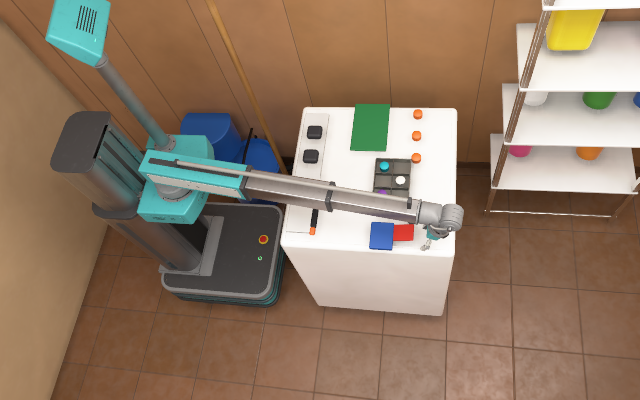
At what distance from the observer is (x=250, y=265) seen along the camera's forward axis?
8.118 ft

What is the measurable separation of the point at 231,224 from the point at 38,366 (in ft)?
3.832

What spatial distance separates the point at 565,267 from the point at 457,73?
111.0 cm

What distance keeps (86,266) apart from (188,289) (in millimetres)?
769

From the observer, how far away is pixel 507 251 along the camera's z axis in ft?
8.460

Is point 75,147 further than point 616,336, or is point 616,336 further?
point 616,336

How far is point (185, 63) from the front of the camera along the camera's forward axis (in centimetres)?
232.9

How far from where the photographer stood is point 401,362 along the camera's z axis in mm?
2424

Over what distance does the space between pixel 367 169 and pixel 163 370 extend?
1.519 meters

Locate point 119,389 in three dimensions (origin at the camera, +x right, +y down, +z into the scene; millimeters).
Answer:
(-1007, 951, 2583)

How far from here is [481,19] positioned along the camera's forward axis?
6.173 ft

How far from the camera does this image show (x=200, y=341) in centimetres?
262.6

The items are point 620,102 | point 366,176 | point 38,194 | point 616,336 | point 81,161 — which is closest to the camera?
point 81,161

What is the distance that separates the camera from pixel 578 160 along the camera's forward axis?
2376mm

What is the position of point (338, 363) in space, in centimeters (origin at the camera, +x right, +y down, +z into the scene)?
(8.9, 78.4, 246.8)

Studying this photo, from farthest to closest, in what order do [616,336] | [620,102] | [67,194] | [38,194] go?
[67,194] → [38,194] → [616,336] → [620,102]

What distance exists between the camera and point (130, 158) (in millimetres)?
1898

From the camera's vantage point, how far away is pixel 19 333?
2.397 meters

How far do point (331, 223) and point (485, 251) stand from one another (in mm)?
1096

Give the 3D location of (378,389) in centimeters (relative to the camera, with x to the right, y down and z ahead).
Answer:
(27.1, 87.9, 238.7)

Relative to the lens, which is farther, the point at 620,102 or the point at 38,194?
the point at 38,194

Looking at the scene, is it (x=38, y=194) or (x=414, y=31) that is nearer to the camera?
(x=414, y=31)

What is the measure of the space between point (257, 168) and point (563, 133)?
148.7 centimetres
